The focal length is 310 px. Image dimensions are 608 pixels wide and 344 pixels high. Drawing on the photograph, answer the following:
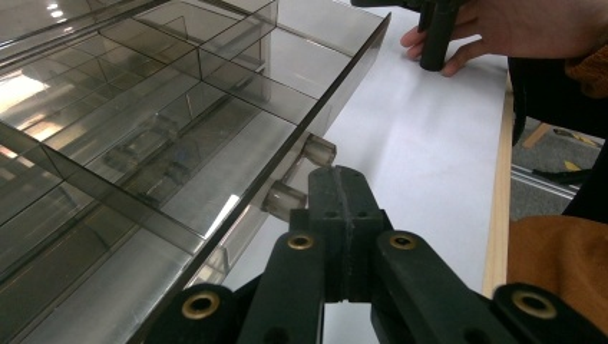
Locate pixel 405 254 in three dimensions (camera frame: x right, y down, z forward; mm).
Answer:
(22, 18, 66)

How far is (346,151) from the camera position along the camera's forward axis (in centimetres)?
22.8

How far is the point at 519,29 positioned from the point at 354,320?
0.295 m

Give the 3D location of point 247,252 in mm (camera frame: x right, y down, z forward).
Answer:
(-30, 44, 169)

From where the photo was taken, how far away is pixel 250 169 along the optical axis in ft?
0.681

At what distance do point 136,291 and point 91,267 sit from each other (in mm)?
26

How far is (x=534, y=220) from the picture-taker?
307mm

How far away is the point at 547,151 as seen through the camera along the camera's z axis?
1306 millimetres

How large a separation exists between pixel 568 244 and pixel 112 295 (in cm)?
35.3

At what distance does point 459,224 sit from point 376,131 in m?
0.092

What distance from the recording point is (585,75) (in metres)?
0.258

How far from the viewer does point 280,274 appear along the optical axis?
0.200ft

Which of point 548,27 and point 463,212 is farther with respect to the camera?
point 548,27

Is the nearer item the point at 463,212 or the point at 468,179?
the point at 463,212

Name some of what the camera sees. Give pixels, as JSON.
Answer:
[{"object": "clear bar handle", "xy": [297, 175]}]

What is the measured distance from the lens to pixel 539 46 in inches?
10.96

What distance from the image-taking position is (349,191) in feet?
0.299

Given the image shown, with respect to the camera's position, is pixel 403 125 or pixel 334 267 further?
pixel 403 125
